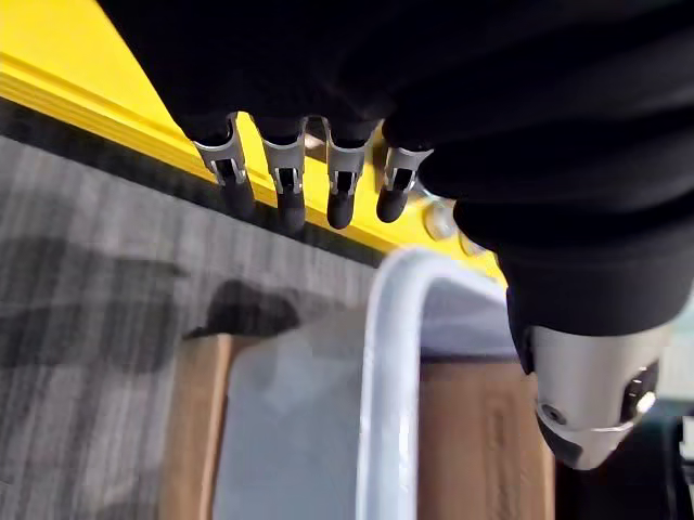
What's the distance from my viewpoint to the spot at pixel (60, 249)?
0.474 m
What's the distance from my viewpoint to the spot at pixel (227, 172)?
0.135 m
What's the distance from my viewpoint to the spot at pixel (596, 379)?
0.078 m
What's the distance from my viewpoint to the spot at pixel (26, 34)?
0.324 m
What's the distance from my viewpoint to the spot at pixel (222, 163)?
0.129 m
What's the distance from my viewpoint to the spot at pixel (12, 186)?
0.452 m
